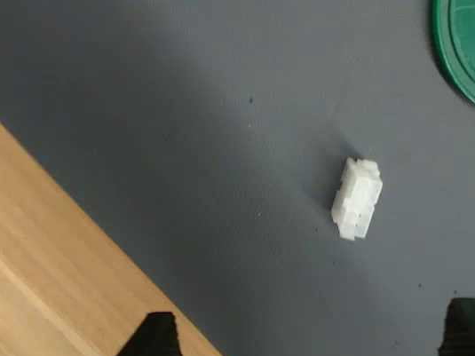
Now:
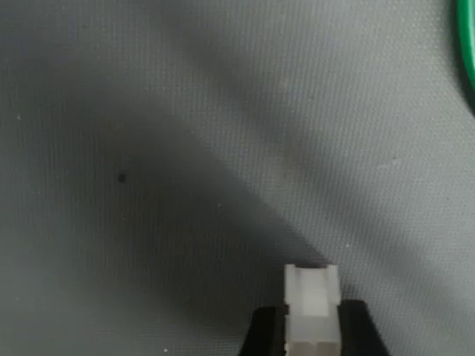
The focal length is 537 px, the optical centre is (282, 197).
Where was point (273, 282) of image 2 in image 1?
[326, 169]
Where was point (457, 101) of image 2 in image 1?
[432, 65]
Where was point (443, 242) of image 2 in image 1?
[423, 147]
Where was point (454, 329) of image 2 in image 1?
[428, 204]
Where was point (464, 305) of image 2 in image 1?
[435, 189]
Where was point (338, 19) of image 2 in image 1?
[373, 19]
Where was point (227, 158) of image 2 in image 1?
[309, 91]
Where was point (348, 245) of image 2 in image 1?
[371, 147]
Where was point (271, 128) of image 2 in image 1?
[334, 75]
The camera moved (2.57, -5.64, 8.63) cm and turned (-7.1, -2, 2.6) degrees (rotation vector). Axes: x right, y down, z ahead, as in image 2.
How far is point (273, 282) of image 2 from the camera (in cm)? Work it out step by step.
In image 1: (326, 169)
Lens distortion: small
Corrected for the turn = (326, 169) rotated by (7.1, 2, -2.6) degrees = (343, 99)
Disparity in y = 99 - 282 = -183 px
Pixels from centre = 99 - 197 = -98 px
Depth = (focal length · move down - pixels from centre · move ahead) / disparity = (537 · (-5.64) - (-98) · 8.63) / (-183) = (-3028.68 - (-845.74)) / (-183) = -2182.94 / (-183) = 11.9 cm
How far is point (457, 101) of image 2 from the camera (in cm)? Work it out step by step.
In image 1: (432, 65)
Lens distortion: small
Corrected for the turn = (432, 65) rotated by (7.1, 2, -2.6) degrees = (451, -18)
Disparity in y = -18 - 101 = -119 px
Pixels from centre = -18 - 197 = -215 px
Depth = (focal length · move down - pixels from centre · move ahead) / disparity = (537 · (-5.64) - (-215) · 8.63) / (-119) = (-3028.68 - (-1855.45)) / (-119) = -1173.23 / (-119) = 9.9 cm
